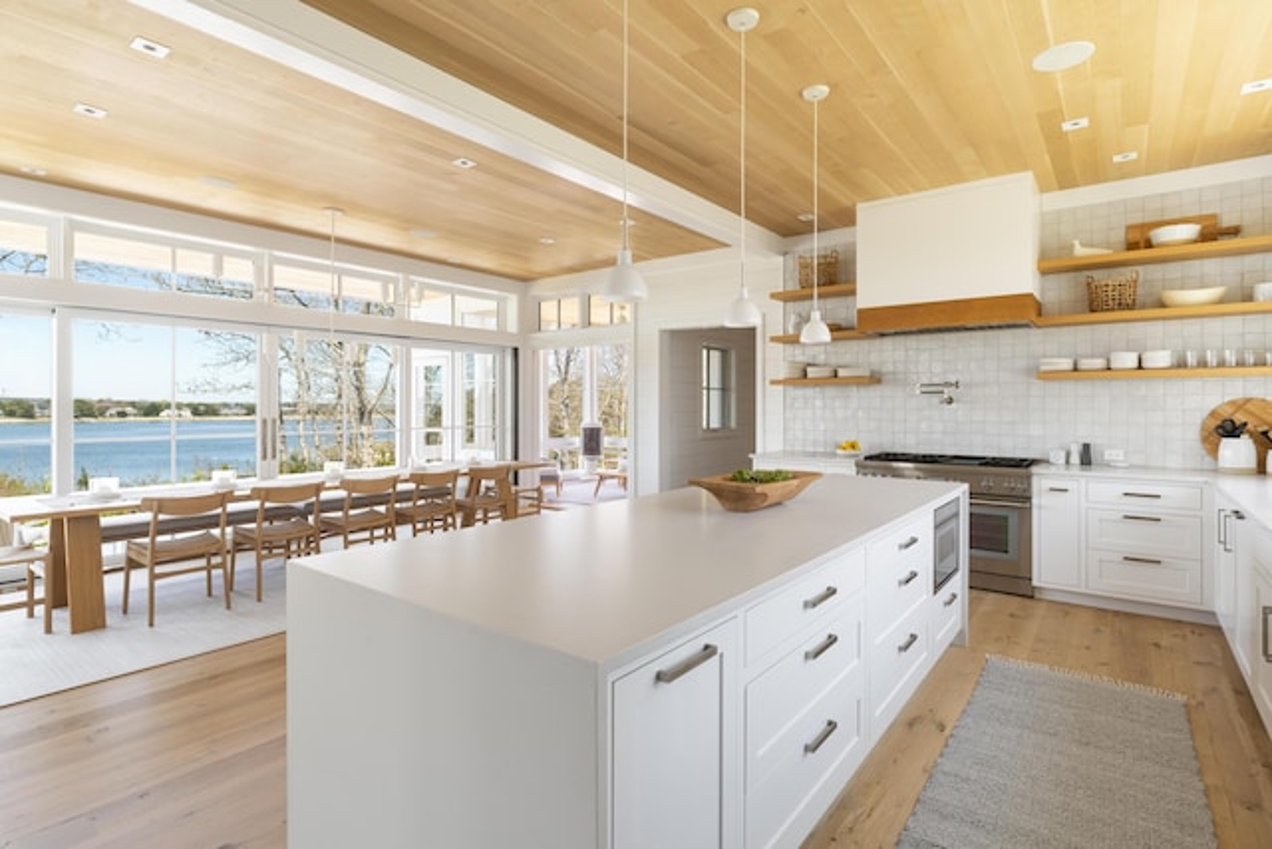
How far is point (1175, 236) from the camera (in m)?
3.922
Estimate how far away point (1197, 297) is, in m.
3.902
